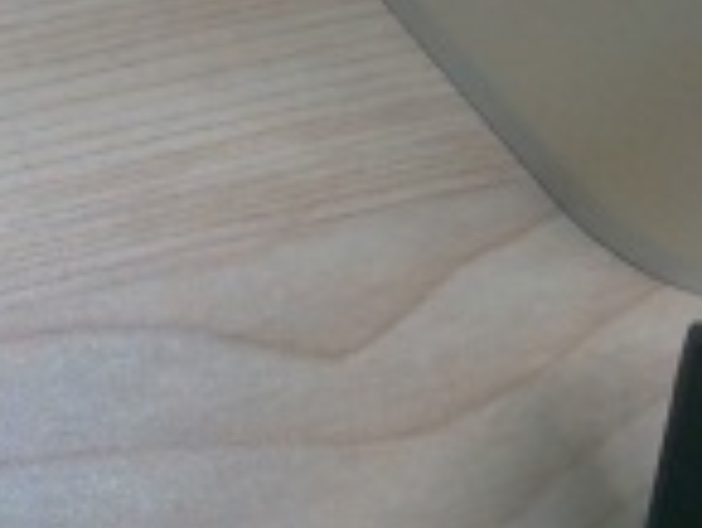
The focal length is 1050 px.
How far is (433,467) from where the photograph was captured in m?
0.141

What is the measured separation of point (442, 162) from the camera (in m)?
0.165

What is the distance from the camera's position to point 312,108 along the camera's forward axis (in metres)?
0.165

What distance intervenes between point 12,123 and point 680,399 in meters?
0.098

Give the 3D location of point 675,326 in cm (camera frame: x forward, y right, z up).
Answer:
(16.1, 4.5, -0.9)

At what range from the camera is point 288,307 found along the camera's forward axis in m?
0.148

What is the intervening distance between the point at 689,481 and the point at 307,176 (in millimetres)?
71

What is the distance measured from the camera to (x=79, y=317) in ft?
0.459

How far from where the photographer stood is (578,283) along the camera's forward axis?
0.160m

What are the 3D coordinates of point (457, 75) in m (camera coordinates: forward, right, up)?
(0.175, 0.016, 0.030)

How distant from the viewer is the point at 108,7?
167mm

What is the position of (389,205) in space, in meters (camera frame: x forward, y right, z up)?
(0.160, 0.005, 0.008)

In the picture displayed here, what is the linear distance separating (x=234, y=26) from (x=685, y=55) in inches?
2.60

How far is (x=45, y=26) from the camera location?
16.2cm

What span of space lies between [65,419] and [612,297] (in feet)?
0.263

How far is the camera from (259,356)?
143 mm

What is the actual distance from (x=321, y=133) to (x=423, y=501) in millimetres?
58

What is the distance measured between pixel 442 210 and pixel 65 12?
6.6 centimetres
